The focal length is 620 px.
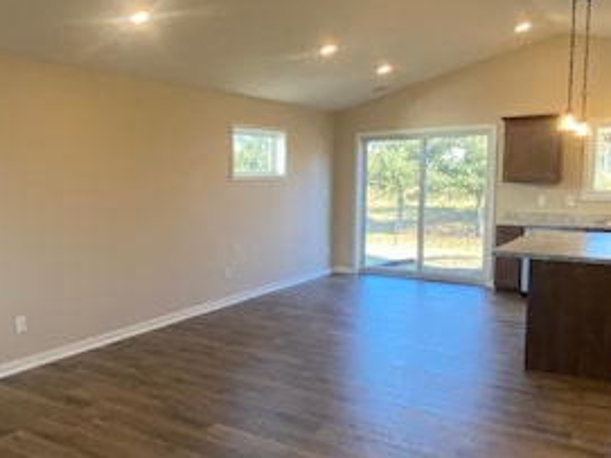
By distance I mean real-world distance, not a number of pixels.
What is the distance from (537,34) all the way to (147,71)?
460cm

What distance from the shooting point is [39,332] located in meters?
4.56

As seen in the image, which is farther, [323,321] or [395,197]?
[395,197]

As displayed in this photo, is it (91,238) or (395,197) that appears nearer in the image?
(91,238)

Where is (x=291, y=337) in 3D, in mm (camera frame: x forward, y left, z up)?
(5538, 163, -972)

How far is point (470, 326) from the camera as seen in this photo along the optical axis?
240 inches

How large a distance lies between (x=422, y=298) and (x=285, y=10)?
12.8 feet

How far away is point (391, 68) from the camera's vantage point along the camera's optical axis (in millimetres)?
7326

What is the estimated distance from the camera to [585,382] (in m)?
4.61

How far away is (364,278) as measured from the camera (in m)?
8.68

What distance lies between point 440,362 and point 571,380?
0.86 meters

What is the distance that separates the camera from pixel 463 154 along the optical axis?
27.5 feet

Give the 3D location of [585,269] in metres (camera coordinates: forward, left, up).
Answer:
(4.72, -1.90, -0.30)

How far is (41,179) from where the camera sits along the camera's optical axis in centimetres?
451

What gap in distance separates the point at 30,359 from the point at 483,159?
6.03 metres

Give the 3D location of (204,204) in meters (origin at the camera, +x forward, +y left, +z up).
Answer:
(6.41, 1.11, 0.25)

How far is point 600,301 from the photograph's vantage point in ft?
15.3

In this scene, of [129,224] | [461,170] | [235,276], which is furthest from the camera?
[461,170]

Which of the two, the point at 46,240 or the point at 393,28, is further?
the point at 393,28

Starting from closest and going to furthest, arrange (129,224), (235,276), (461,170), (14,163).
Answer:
1. (14,163)
2. (129,224)
3. (235,276)
4. (461,170)

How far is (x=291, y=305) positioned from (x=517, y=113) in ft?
11.9

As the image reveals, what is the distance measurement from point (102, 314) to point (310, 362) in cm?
184

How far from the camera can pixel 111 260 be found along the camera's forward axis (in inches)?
205
